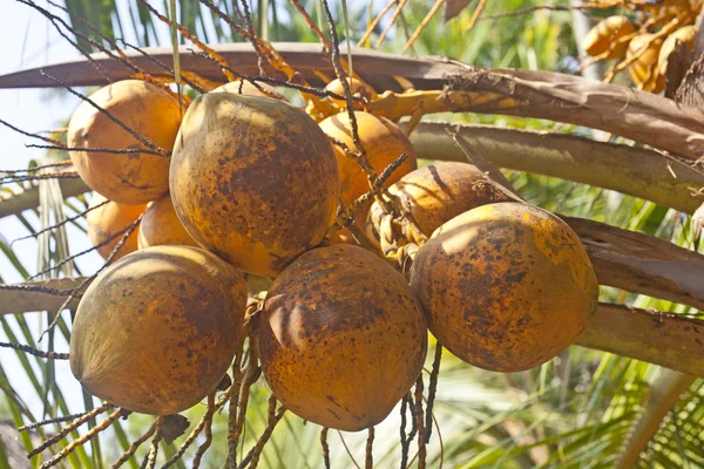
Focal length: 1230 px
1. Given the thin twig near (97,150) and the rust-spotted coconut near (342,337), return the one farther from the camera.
the thin twig
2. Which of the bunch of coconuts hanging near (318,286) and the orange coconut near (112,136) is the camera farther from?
The orange coconut sits farther back.
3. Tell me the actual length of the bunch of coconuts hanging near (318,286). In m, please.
Around 0.6 m, longest side.
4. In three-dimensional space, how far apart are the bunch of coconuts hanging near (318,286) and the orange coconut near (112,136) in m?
Somewhere around 0.4 m.
